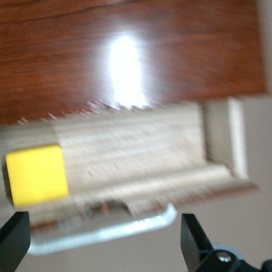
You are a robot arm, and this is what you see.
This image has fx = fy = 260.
How far do the fingertips need to slide left or right to match up with the block at (37, 174), in m? Answer in JSON. Use signs: + is right.
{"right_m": -0.070}
camera image wise should i go up or down to be aiming at the handle at (103, 232)
Answer in JSON.
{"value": "down"}
aim check on the drawer at (130, 144), tolerance 0.05m
Answer in JSON.
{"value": true}
